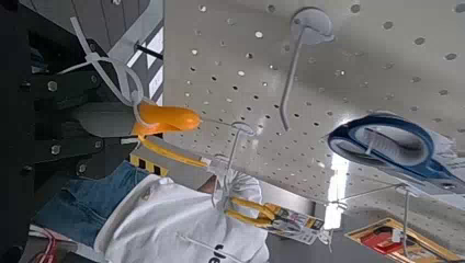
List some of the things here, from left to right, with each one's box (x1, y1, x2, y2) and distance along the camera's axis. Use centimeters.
- white metal pegboard hook: [212, 122, 256, 207]; 37.8 cm
- yellow-handled pliers: [225, 197, 276, 228]; 48.3 cm
- white metal pegboard hook: [280, 8, 334, 132]; 20.1 cm
- blue-handled scissors: [328, 113, 465, 194]; 17.2 cm
- white metal pegboard hook: [396, 185, 418, 259]; 38.1 cm

